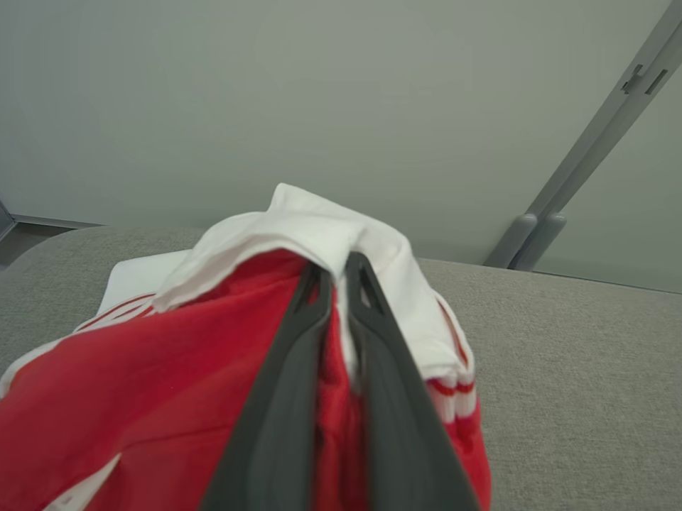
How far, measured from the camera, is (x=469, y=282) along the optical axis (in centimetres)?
27.0

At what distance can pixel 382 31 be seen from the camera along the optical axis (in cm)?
34.0

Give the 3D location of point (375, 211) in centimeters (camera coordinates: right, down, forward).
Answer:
(5.6, -7.3, 56.3)

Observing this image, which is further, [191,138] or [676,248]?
[676,248]

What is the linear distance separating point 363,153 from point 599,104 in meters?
0.318

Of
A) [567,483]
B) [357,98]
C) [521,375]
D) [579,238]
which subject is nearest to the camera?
[567,483]

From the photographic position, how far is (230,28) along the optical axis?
1.052 feet

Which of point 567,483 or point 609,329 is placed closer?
point 567,483

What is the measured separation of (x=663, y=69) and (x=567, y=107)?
0.397ft

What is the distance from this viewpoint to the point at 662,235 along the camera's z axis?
64.7 centimetres

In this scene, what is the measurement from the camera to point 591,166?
1.748 feet

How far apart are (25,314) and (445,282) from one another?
0.932 feet

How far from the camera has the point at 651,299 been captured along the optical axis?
28.9 centimetres

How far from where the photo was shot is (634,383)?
0.229 meters

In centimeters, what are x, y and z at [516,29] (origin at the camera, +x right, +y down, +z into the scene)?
(18.7, -24.1, 35.9)

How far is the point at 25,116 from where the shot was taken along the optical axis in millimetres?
408

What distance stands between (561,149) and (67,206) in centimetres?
76.2

